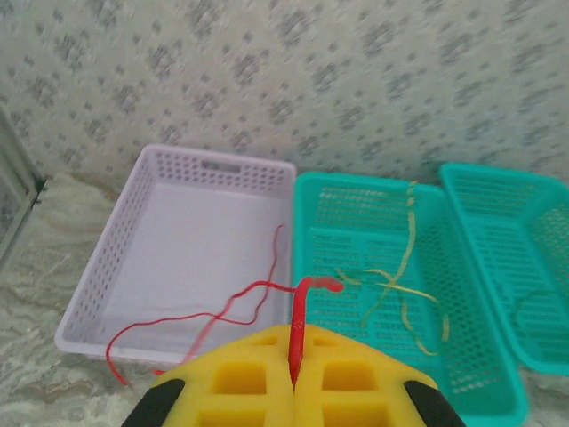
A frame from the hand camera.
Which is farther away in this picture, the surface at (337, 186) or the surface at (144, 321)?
The surface at (337, 186) is farther.
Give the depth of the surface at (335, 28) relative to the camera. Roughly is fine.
It's 0.46 meters away.
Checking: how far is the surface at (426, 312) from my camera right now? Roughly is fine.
Estimated at 0.54 meters.
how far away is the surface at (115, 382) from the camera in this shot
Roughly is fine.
Estimated at 0.43 meters.
